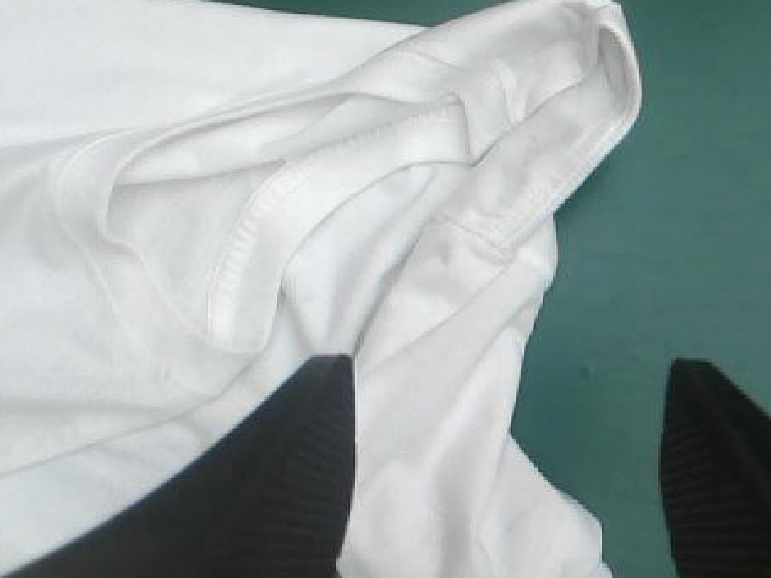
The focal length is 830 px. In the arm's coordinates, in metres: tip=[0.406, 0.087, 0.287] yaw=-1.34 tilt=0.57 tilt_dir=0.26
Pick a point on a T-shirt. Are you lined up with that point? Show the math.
T-shirt: at (217, 222)
Going straight down, the gripper lands at: (510, 392)
Error right in the image: about -0.119 m
Error up in the image: about 0.065 m
Image right, in the arm's axes = (cos(yaw), sin(yaw)) = (cos(-1.34), sin(-1.34)) = (0.229, -0.973)
Image up, in the arm's axes = (-sin(yaw), cos(yaw)) = (0.973, 0.229)
Move = error right * image right + error up * image up = -0.119 * (0.229, -0.973) + 0.065 * (0.973, 0.229) = (0.036, 0.131) m
Target = tip + move = (0.406, 0.087) + (0.036, 0.131) = (0.442, 0.218) m
Distance to move = sqrt(0.036^2 + 0.131^2) = 0.136 m
Lined up (within 0.02 m)? 0.136 >= 0.02, so no
